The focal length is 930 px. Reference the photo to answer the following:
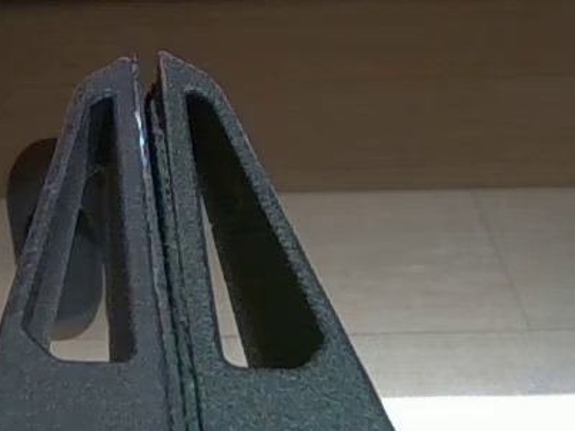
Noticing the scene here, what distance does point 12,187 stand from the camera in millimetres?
1008

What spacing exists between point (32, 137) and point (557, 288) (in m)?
0.59

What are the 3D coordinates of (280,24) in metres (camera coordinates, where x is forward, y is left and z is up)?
(1.275, 0.012, 0.260)

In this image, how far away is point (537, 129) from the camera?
120.2cm

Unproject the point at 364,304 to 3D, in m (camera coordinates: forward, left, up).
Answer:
(0.991, -0.071, -0.087)

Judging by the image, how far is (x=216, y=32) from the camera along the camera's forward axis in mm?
1251

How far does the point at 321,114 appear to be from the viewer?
1170 mm

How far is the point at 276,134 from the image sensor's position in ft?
3.72

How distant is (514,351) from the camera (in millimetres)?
984

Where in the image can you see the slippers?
(27, 203)

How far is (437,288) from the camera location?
40.17 inches

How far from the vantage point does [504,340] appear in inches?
38.96
